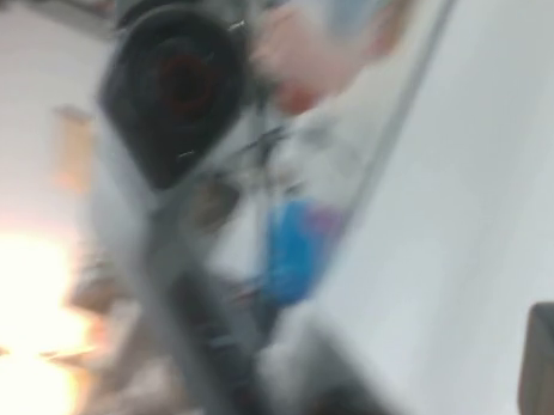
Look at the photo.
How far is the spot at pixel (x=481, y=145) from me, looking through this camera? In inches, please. 28.1 inches from the camera.
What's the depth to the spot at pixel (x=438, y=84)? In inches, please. Roughly 34.6 inches.
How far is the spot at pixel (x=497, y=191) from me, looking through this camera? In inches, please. Close to 25.6 inches.
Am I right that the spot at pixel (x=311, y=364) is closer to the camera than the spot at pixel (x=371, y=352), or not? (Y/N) N
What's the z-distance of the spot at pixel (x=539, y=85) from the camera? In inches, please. It's roughly 25.8 inches from the lens.
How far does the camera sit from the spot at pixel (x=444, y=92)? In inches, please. Close to 33.4 inches.
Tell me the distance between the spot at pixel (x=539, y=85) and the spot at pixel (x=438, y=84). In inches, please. approx 9.0 inches
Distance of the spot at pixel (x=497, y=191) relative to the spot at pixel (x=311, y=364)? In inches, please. Best guess: 14.5 inches.
